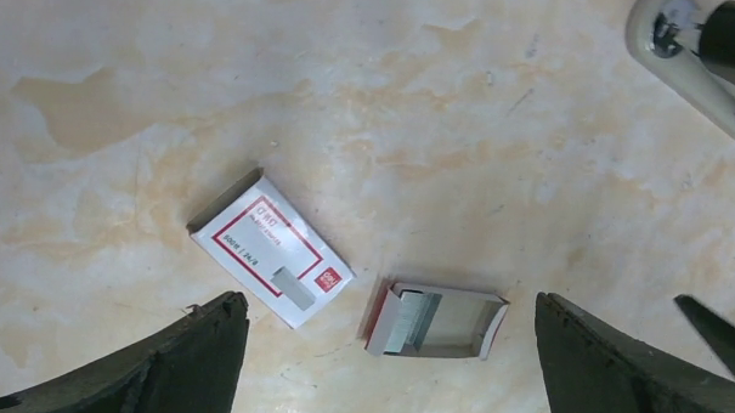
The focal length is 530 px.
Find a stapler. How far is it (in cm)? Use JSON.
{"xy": [730, 56], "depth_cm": 22.2}
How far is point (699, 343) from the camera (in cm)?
41.3
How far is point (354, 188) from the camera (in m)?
0.24
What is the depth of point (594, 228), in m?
0.31
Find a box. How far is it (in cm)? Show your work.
Pixel: (250, 230)
Opposite edges: (239, 280), (304, 221)
Size in the image = √((304 − 239)² + (280 − 221)²) = 88 px
Real size ≈ 3.7 cm
Depth = focal length × real size ÷ size in the image = 530 × 3.7 ÷ 88 = 22.3 cm
